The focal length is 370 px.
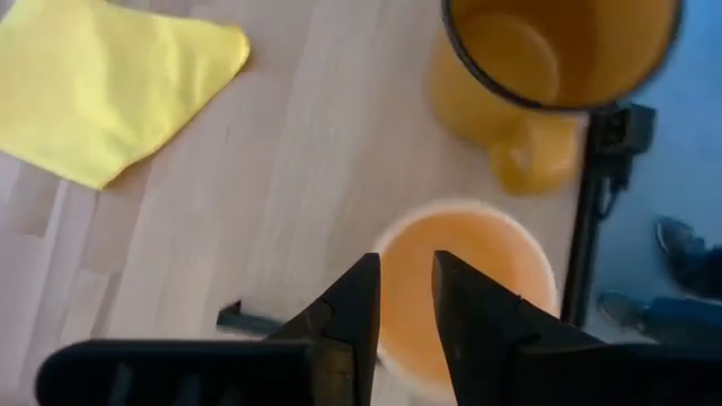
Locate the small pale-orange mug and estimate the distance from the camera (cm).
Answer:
(496, 262), 18.4 cm

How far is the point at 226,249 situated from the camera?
39.8 centimetres

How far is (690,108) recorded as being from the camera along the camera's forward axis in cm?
122.5

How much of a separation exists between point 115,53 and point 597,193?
55.1 cm

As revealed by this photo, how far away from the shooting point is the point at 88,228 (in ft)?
1.304

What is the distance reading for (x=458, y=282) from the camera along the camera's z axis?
8.2cm

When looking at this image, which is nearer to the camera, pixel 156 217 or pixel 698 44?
pixel 156 217

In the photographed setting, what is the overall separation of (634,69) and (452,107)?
0.298 feet

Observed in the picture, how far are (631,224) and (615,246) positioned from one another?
0.090 metres

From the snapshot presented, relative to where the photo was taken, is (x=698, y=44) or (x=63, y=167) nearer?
(x=63, y=167)

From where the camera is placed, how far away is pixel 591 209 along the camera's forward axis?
40.7cm

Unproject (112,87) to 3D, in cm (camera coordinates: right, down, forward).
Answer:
(-27.3, -12.9, 39.2)

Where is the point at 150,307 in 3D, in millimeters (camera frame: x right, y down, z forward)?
(-231, 110, 391)

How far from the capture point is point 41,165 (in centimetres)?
39.0

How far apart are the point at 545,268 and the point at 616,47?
127 mm

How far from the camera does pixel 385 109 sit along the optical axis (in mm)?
263

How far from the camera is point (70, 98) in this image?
396 mm

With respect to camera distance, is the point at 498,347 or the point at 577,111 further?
the point at 577,111
